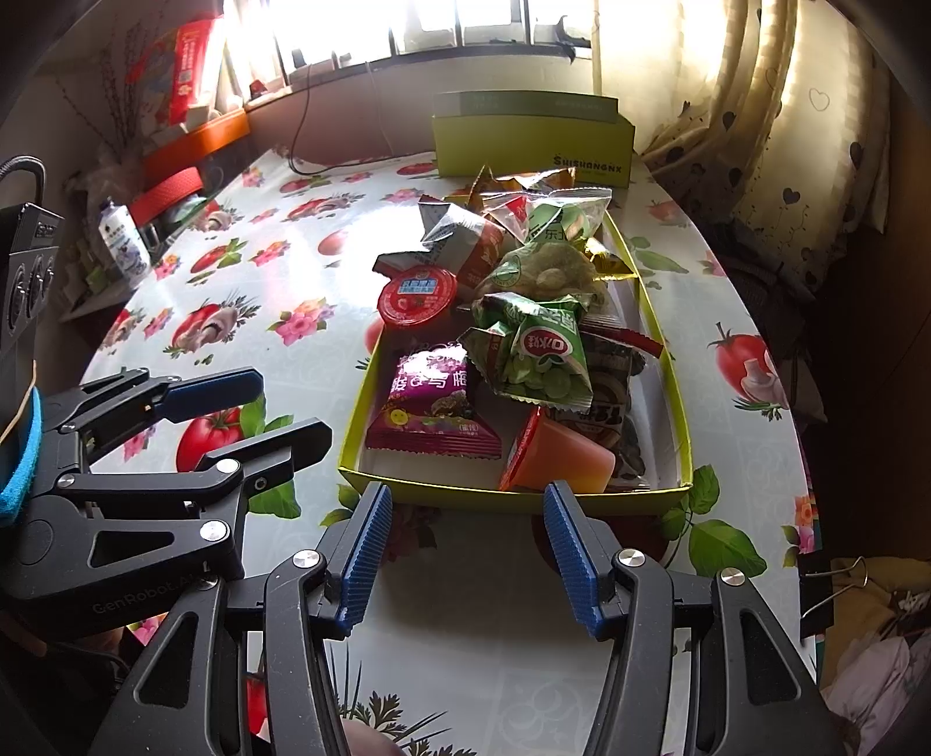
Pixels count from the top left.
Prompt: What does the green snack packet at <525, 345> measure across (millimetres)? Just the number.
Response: 48

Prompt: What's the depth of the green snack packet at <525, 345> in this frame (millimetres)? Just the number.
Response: 138

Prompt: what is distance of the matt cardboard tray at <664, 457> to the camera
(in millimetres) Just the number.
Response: 154

